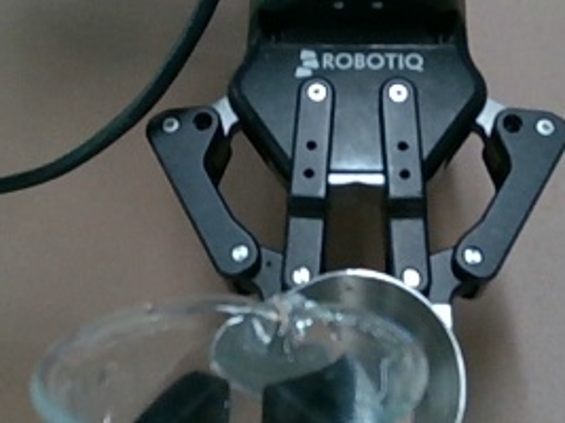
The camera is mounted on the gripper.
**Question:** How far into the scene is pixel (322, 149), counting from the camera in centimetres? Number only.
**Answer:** 23.1

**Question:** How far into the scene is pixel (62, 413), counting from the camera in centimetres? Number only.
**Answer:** 12.4

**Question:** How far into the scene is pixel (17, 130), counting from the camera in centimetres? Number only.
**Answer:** 45.6

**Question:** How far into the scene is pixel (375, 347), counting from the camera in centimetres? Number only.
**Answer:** 16.2

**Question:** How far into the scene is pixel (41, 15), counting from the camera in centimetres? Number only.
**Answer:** 49.3

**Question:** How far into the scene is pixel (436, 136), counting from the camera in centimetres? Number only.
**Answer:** 23.2

